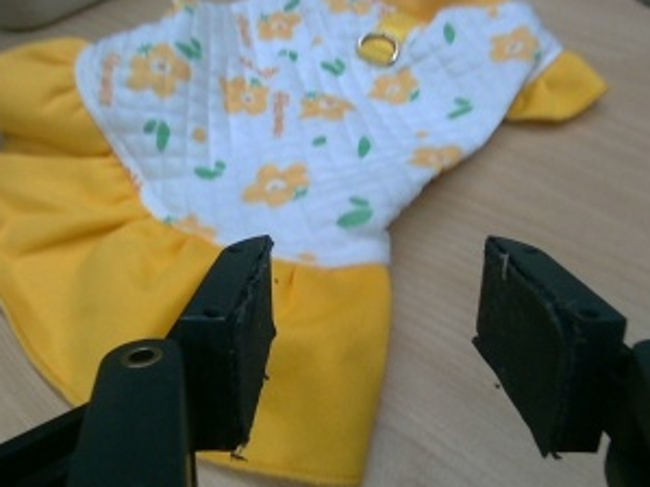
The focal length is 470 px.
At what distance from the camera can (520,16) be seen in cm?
26.0

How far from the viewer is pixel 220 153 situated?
22.4 cm

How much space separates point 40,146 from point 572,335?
253mm

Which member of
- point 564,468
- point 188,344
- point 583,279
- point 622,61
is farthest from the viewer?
point 622,61

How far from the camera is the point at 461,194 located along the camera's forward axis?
219mm

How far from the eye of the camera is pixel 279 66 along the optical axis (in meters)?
0.261

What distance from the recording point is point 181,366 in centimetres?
6.7

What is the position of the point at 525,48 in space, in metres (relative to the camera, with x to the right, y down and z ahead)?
(0.107, -0.104, 0.248)

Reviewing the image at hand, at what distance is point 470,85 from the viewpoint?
244 millimetres

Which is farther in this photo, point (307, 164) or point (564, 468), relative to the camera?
point (307, 164)

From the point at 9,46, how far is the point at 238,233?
0.256 meters

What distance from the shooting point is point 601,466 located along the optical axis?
146 millimetres

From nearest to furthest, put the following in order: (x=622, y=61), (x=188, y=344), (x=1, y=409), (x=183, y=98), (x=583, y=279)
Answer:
(x=188, y=344) < (x=1, y=409) < (x=583, y=279) < (x=183, y=98) < (x=622, y=61)

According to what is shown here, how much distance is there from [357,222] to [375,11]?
6.80 inches

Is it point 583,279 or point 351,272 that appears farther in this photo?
point 583,279

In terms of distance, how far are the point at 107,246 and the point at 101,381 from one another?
0.464 ft

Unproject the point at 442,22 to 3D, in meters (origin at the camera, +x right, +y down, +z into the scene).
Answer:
(0.067, -0.126, 0.267)

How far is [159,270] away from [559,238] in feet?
0.544

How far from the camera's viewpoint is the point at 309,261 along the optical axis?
17.1 cm

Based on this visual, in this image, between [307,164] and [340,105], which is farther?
[340,105]

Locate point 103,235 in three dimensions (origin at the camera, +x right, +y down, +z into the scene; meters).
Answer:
(-0.096, -0.003, 0.206)

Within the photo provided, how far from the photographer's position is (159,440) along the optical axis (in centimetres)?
5.4

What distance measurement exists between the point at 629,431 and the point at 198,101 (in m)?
0.222
